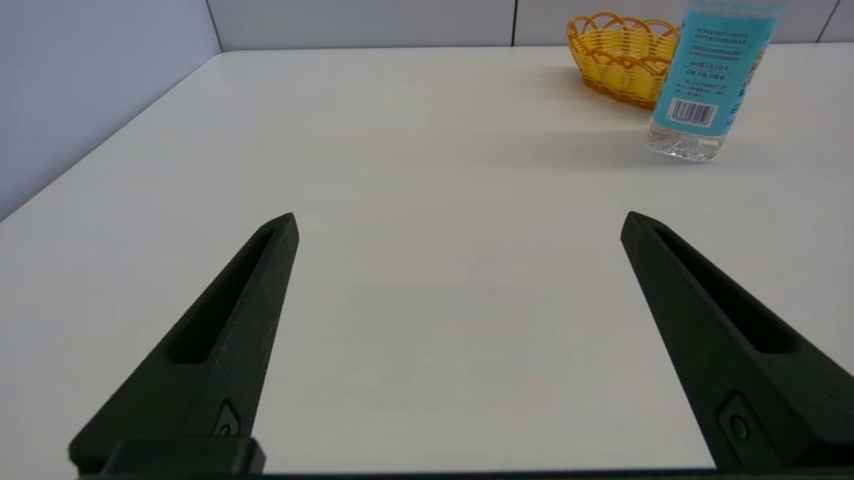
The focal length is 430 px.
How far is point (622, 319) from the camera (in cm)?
22.5
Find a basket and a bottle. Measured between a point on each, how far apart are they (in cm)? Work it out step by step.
Basket: at (624, 81), depth ~ 41.6 cm
Bottle: at (728, 25), depth ~ 28.1 cm
Offset across the image ~ 1.8 cm
Depth offset = 41.6 - 28.1 = 13.5 cm
Total distance = sqrt(offset across the image**2 + depth offset**2) = sqrt(1.8**2 + 13.5**2) = 13.6 cm
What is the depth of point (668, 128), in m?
0.337
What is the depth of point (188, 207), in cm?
30.7
